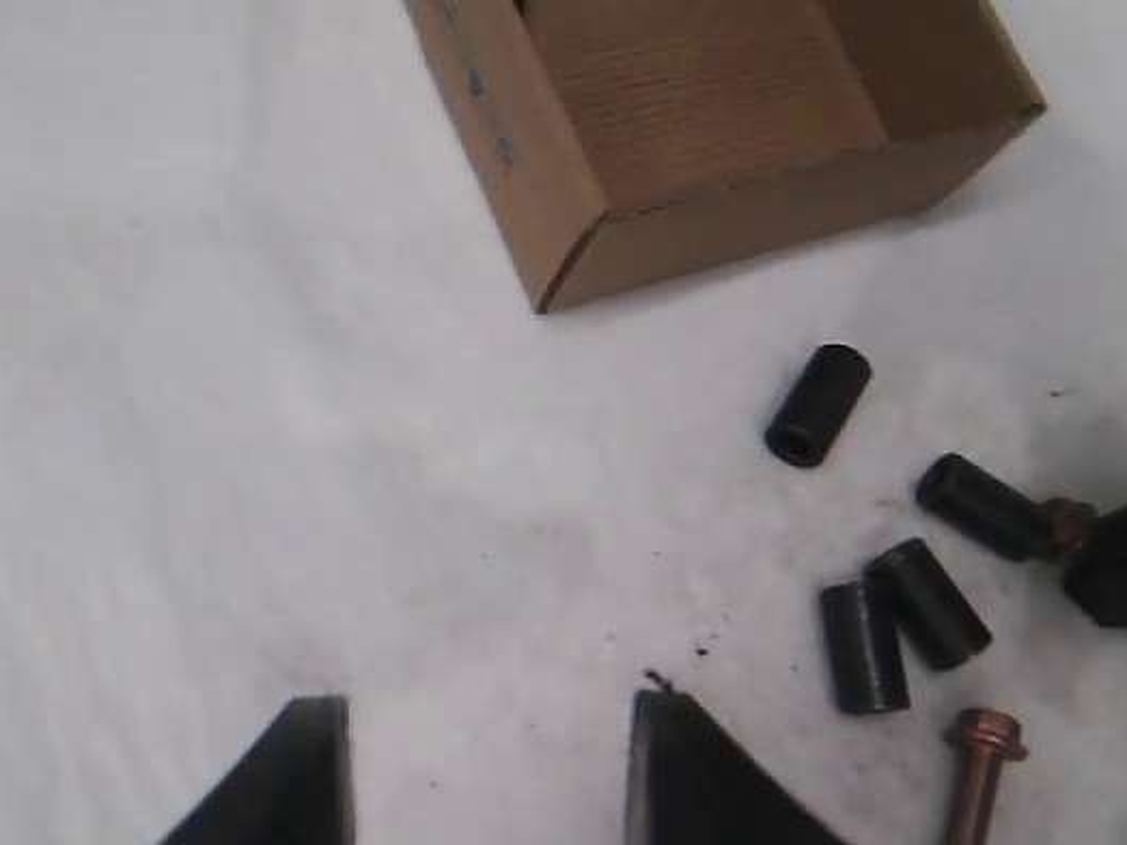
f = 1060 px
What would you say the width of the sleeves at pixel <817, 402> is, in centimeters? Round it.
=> About 2 cm
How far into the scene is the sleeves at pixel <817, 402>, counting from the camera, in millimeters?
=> About 300 mm
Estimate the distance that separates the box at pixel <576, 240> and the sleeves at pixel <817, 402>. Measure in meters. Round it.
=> About 0.09 m
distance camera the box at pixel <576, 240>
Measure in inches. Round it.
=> About 11 in
